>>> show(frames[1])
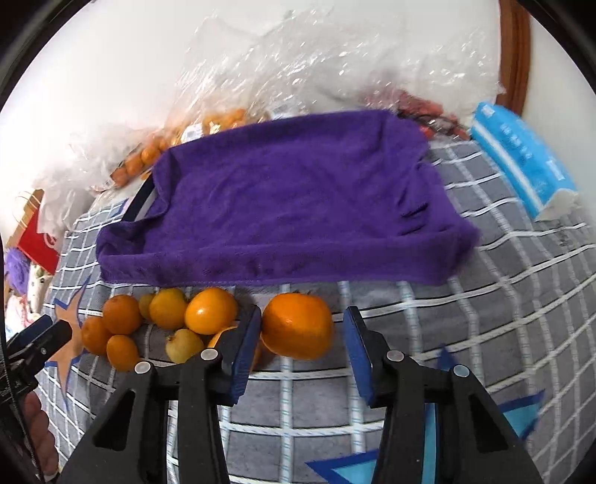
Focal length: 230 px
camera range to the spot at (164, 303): 0.145 metres
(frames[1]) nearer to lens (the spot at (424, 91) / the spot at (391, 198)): the spot at (391, 198)
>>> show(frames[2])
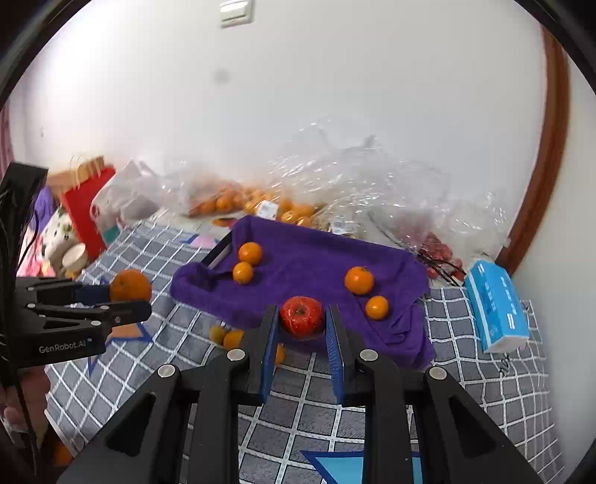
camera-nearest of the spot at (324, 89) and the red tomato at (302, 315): the red tomato at (302, 315)
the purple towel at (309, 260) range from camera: 0.395 metres
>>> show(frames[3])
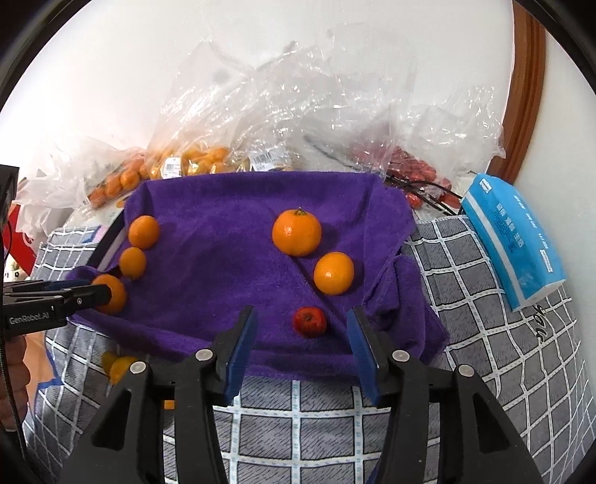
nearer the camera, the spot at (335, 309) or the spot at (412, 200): the spot at (335, 309)
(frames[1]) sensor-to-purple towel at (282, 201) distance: 0.212 metres
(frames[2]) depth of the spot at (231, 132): 0.496 metres
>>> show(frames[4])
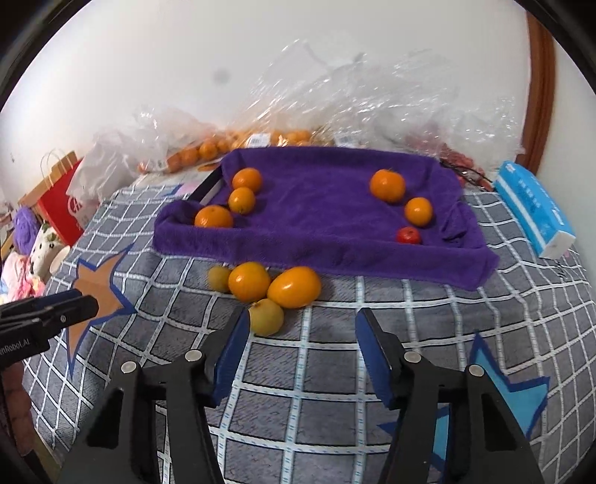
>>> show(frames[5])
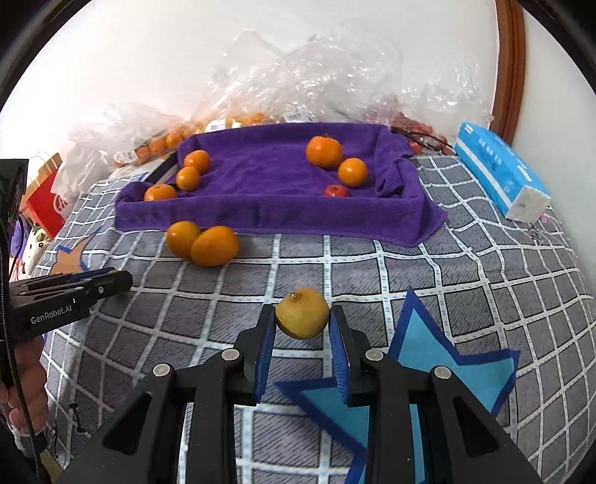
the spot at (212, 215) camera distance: 0.196 metres
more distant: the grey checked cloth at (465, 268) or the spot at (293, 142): the spot at (293, 142)
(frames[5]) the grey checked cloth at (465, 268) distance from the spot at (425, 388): 0.130 metres
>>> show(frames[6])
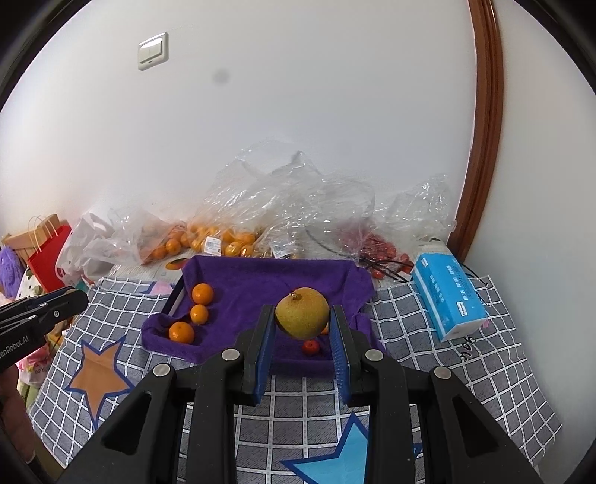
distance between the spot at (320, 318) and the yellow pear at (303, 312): 0.009 metres
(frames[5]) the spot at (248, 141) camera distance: 0.329 metres
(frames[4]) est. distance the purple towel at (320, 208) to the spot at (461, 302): 0.181 metres
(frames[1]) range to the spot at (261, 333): 0.114 metres
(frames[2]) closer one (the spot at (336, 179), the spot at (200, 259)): the spot at (200, 259)
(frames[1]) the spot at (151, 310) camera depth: 0.147 metres
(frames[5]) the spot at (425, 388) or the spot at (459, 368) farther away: the spot at (459, 368)
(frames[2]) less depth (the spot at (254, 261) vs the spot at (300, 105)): the spot at (254, 261)
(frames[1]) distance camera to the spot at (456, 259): 0.137 metres
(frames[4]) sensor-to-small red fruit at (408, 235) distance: 0.201 metres
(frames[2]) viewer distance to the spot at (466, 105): 0.316 metres
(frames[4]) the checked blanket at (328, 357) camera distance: 0.151 metres
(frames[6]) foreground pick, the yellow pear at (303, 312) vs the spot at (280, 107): the yellow pear at (303, 312)
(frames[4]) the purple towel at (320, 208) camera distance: 0.263 metres
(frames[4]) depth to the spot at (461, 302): 0.162 metres
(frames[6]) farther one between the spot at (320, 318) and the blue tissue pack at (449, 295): the blue tissue pack at (449, 295)
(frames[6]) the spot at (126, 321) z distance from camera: 0.337 metres
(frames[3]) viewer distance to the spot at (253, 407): 0.131 metres
